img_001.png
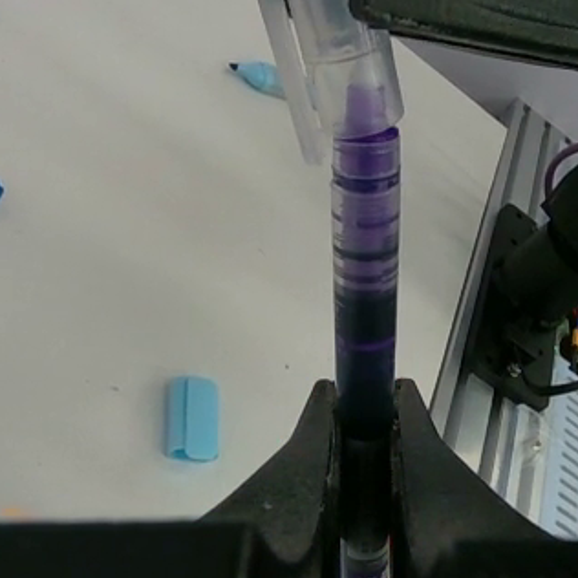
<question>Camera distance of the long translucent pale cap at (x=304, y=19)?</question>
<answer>3.5 in</answer>
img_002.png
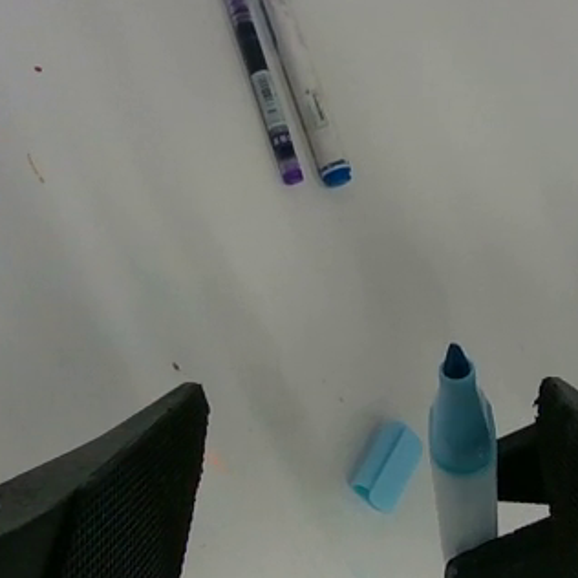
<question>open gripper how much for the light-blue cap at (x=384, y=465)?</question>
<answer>1.0 in</answer>
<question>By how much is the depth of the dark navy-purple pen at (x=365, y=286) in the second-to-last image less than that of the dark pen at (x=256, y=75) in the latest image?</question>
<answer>9.9 in</answer>
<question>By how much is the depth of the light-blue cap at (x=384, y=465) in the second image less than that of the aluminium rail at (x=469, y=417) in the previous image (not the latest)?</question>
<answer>5.0 in</answer>
